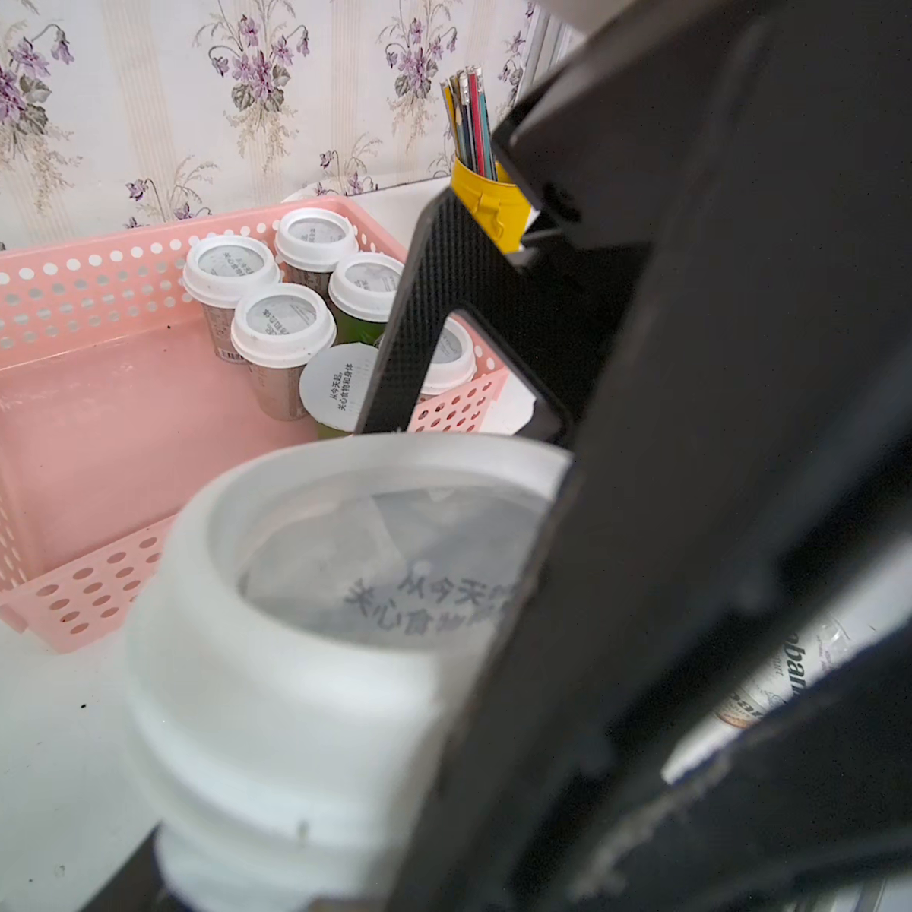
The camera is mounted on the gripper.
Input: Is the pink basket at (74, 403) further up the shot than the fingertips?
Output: Yes.
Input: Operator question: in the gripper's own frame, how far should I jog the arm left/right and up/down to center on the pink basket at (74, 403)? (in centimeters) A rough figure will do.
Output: You'd move 27 centimeters left and 6 centimeters down.
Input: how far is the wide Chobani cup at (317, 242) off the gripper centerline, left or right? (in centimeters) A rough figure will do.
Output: Around 10 centimeters left.
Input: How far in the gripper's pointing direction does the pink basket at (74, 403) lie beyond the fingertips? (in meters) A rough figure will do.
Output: Roughly 0.29 meters.
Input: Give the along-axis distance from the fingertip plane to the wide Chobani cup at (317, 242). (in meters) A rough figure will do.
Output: It's 0.41 meters.
